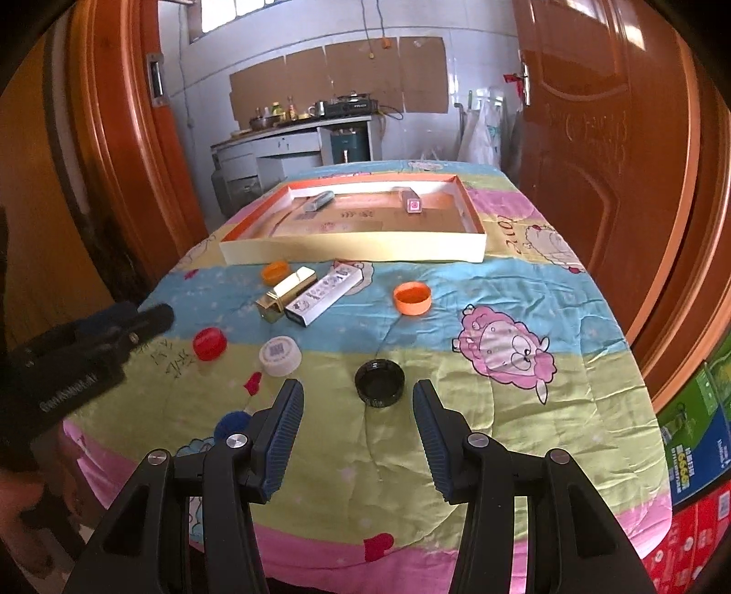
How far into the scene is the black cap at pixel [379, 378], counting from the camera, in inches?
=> Estimated at 6.6in.
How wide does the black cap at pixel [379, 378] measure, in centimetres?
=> Something like 3.0cm.
